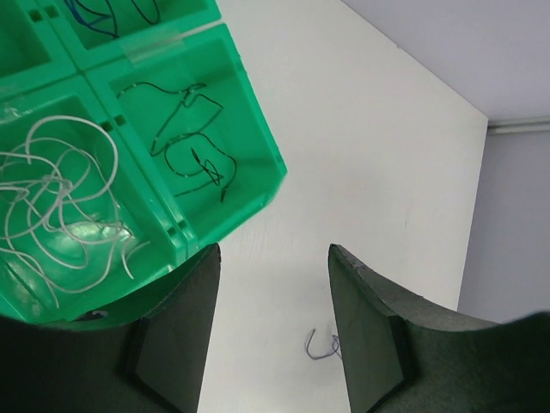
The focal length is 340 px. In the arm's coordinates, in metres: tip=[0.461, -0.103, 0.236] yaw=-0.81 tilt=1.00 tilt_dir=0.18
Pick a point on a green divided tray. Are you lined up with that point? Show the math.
Green divided tray: at (27, 73)
Going straight down, the gripper lands at: (154, 218)
Gap right in the image ~ -0.074 m
Gap up in the image ~ 0.094 m
Image right, in the arm's axes = (cos(yaw), sin(yaw)) = (cos(-0.81), sin(-0.81)) = (0.689, -0.724)
Image up, in the arm's axes = (-sin(yaw), cos(yaw)) = (0.724, 0.689)
Move = gap right * image right + gap up * image up = -0.074 * (0.689, -0.724) + 0.094 * (0.724, 0.689) = (0.017, 0.118) m
New position = tip + move = (0.461, -0.103) + (0.017, 0.118) = (0.478, 0.015) m
Distance to move = sqrt(0.017**2 + 0.118**2) = 0.119 m
Lined up (within 0.02 m)? 0.119 >= 0.02, so no
